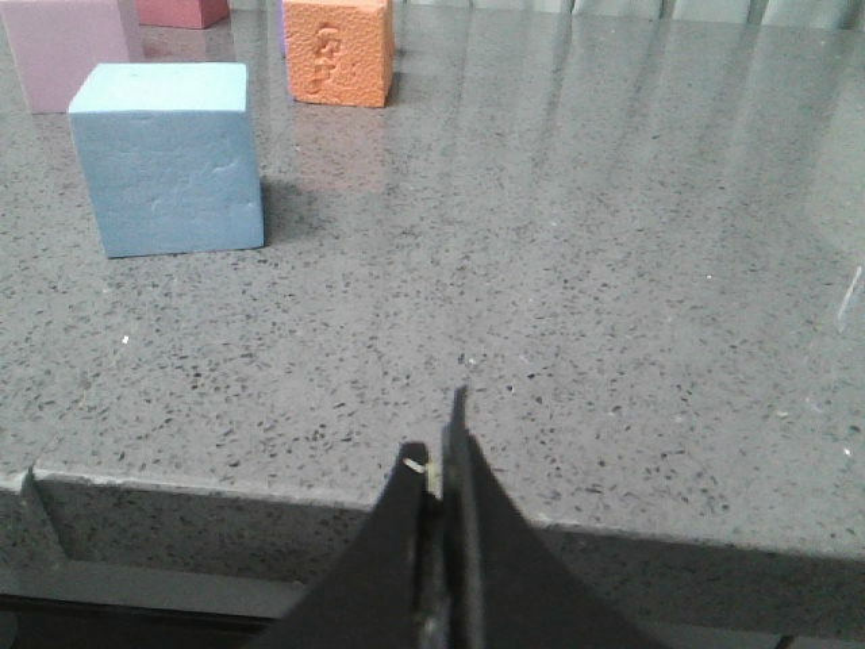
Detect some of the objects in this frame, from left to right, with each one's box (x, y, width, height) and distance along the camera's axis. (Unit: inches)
- pink block: [0, 0, 143, 112], 14.6 in
- light blue block: [69, 64, 195, 193], 9.7 in
- orange block: [284, 0, 111, 107], 15.8 in

